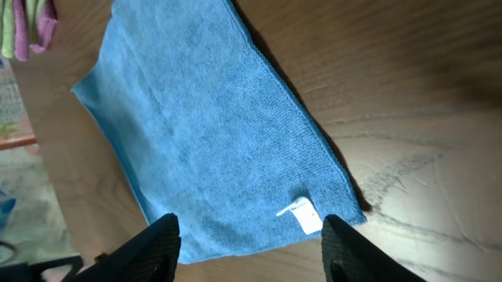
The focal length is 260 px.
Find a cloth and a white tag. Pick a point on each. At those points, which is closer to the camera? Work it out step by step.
Cloth: pixel (220, 145), depth ≈ 23.1 cm
White tag: pixel (302, 208), depth ≈ 18.7 cm
Depths: 18.7 < 23.1
Closer to the camera: white tag
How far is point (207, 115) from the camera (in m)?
0.233
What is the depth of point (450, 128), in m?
0.121
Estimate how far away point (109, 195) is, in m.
0.485
